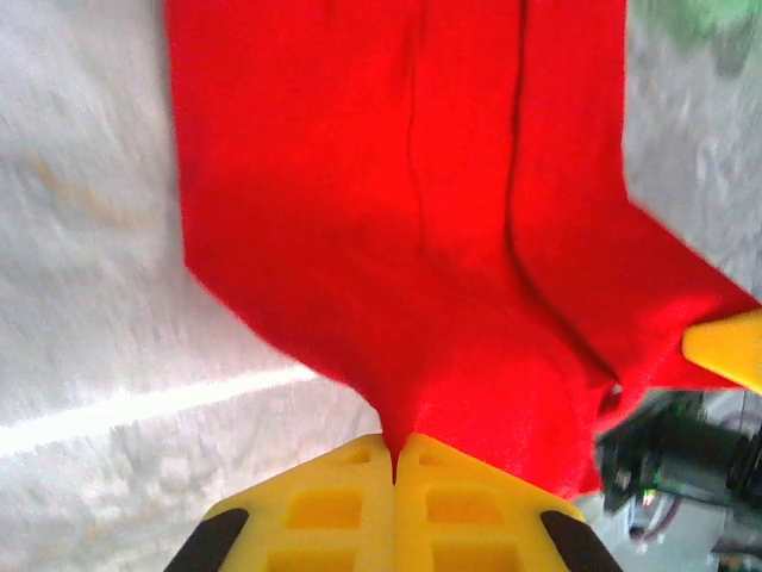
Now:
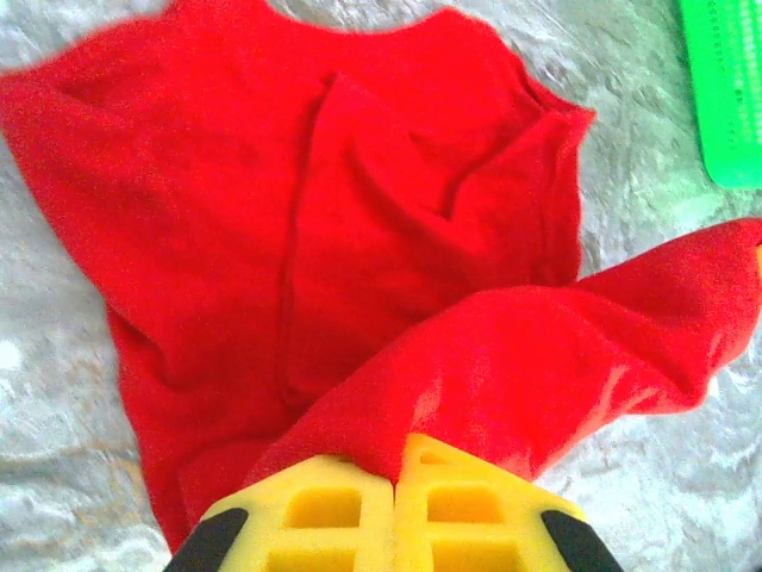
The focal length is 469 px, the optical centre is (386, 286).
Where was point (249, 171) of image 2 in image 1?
out of view
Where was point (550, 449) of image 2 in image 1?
moved
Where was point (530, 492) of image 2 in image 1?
on the gripper
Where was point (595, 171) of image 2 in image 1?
out of view
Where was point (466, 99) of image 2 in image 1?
out of view
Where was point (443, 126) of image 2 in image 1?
out of view
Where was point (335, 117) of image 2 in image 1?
out of view
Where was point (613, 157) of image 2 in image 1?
out of view
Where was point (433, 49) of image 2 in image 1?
out of view
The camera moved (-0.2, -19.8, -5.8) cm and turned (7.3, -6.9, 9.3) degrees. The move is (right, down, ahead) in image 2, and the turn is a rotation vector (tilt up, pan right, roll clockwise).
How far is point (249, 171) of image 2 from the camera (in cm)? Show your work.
In image 1: out of view, so can't triangulate
Estimated depth: about 20.9 cm
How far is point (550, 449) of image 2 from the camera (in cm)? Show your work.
In image 1: it moved, so can't triangulate
Estimated depth: about 13.8 cm
